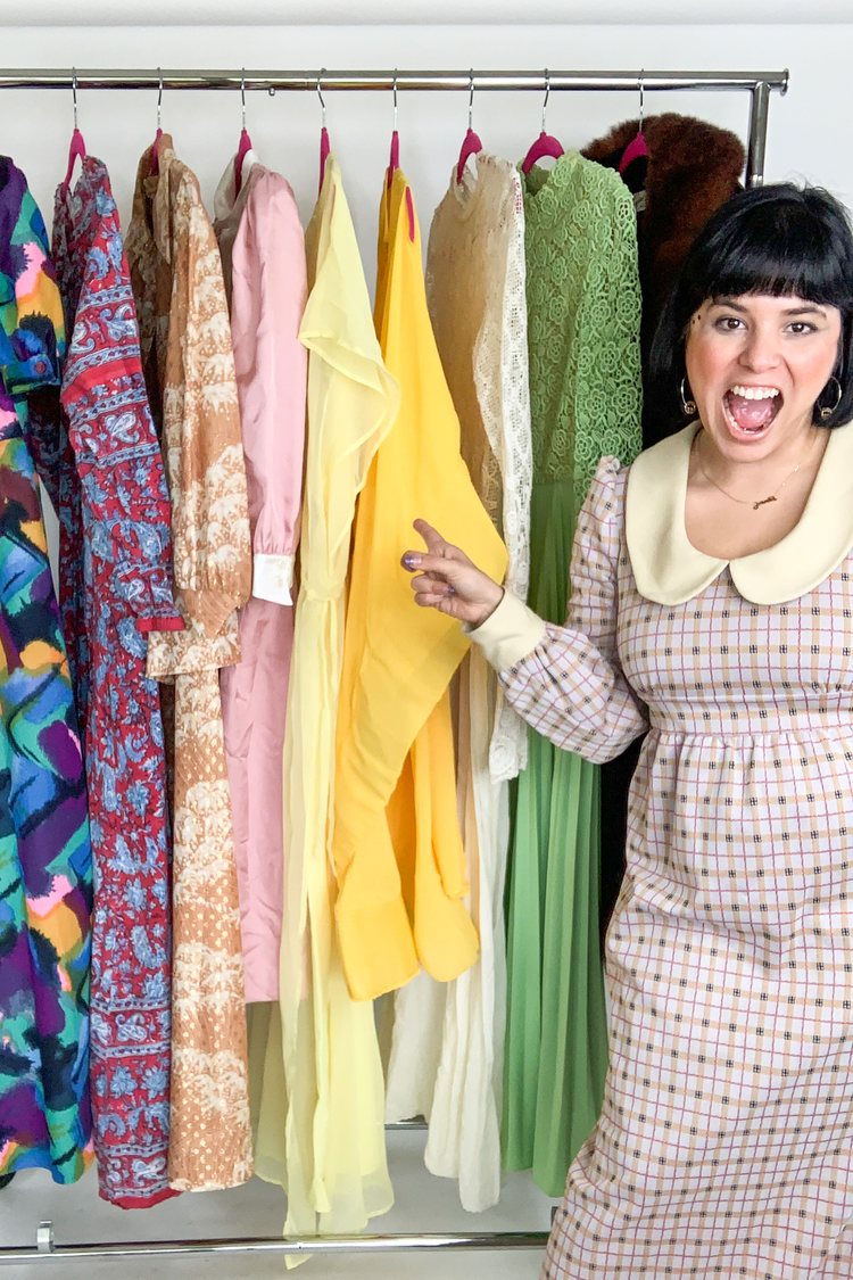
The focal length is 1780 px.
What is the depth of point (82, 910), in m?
2.20
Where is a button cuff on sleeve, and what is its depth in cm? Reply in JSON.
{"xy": [507, 633], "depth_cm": 212.3}
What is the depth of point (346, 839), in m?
2.19
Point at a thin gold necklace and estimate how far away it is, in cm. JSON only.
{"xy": [746, 501], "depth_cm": 208.6}
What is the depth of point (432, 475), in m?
2.15
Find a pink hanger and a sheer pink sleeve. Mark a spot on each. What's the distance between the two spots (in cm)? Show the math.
Pink hanger: at (397, 165), depth ≈ 223.3 cm
Sheer pink sleeve: at (270, 377), depth ≈ 210.9 cm
Offset in the image plane ≈ 32.0 cm
Depth offset = 223.3 - 210.9 = 12.4 cm
Straight-line distance = √(offset in the image plane² + depth offset²) = √(32.0² + 12.4²) = 34.3 cm
